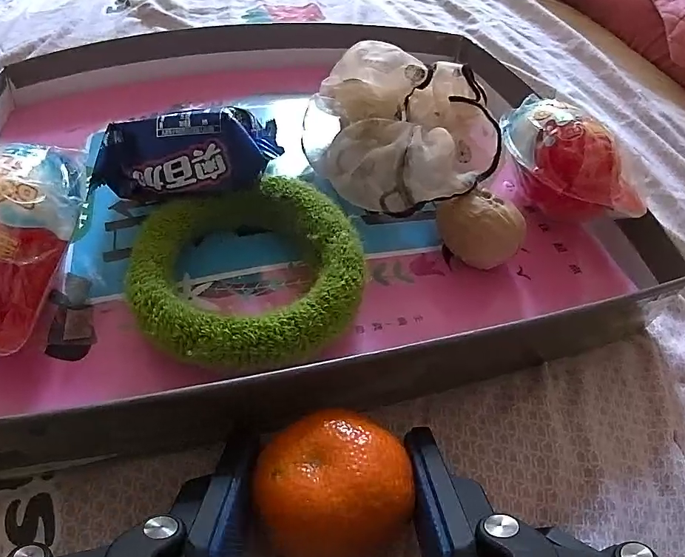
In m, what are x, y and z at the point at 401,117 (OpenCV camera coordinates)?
(0.024, -0.067, 0.181)

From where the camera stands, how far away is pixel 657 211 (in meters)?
0.239

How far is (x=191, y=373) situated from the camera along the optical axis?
0.128 meters

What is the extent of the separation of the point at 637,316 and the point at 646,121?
0.958 feet

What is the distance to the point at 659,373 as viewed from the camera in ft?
0.519

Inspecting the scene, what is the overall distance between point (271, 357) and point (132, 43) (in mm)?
219

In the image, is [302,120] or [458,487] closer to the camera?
[458,487]

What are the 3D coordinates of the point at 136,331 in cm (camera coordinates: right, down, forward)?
(-6.5, 1.6, 13.4)

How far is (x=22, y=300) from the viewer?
0.108m

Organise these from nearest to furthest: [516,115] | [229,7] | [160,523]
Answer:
[160,523] → [516,115] → [229,7]

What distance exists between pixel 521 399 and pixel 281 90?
20.2 centimetres

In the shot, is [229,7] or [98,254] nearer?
[98,254]

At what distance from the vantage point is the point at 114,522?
97 mm

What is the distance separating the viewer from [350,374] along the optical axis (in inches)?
4.23

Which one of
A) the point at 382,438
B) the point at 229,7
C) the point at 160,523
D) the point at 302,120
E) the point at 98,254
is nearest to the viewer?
the point at 160,523

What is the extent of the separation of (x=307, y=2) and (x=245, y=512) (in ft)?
1.326

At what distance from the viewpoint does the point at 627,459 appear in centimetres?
13.1

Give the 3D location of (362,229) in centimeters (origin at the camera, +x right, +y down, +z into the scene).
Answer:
(0.8, -1.9, 17.7)

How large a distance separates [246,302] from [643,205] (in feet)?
0.546

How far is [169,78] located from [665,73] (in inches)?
28.82

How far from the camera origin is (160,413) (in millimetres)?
96

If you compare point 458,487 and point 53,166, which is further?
point 53,166

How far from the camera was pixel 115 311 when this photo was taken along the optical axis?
0.138 m
